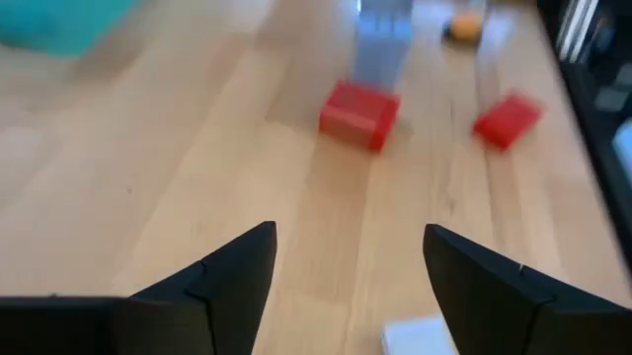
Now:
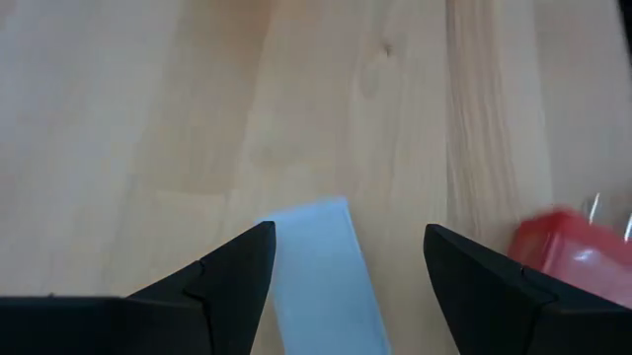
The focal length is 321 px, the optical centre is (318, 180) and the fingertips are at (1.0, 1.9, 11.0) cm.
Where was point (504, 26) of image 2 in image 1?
[526, 194]
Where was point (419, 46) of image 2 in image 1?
[472, 205]
